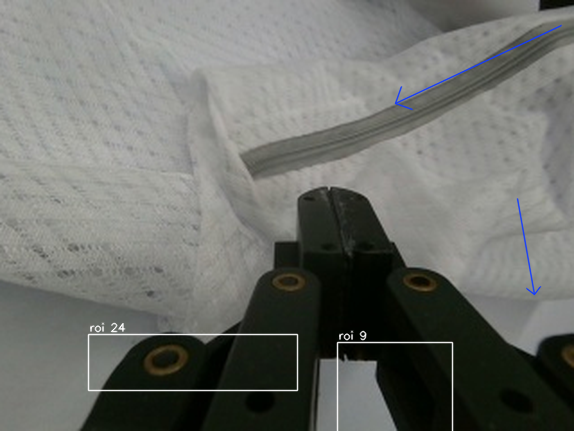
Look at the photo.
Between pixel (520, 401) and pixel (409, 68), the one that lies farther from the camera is pixel (409, 68).
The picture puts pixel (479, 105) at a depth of 20.4 centimeters.
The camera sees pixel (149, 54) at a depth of 15.9 centimeters.
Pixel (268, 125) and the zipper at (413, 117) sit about 7.9 centimeters from each other.
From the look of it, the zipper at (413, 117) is 20.0 centimeters from the camera.
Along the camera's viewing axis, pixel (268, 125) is 17.1 centimeters out.
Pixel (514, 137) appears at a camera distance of 20.5 centimeters.
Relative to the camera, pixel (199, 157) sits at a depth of 15.3 centimeters.
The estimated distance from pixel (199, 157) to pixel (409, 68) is 12.4 centimeters.
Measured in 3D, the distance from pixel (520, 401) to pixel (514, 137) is 19.2 centimeters.
